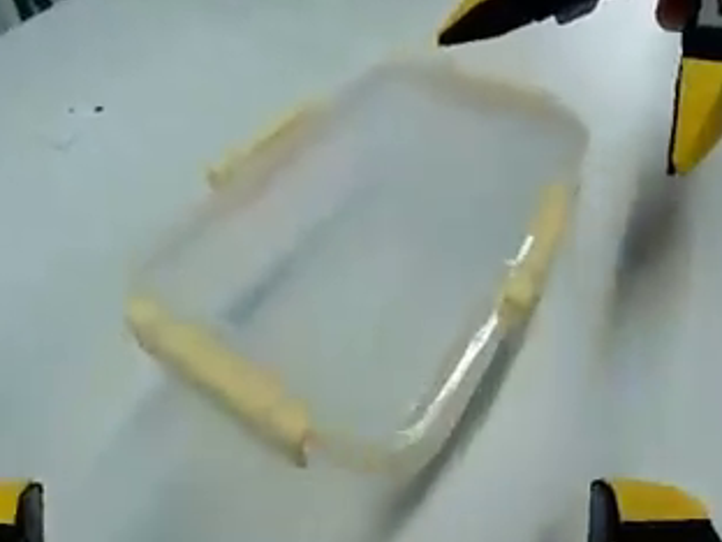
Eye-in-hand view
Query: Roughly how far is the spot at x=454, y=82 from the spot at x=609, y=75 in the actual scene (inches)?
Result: about 6.0 inches
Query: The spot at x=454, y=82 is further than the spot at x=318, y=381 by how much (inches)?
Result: about 6.4 inches
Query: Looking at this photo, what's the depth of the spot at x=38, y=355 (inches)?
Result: about 8.0 inches
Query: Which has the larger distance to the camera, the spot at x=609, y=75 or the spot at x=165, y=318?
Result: the spot at x=609, y=75
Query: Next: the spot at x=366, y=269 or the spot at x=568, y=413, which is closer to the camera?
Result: the spot at x=568, y=413
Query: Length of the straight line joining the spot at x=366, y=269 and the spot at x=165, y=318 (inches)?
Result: about 4.8 inches
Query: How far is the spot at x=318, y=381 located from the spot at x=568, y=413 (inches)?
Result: about 4.0 inches
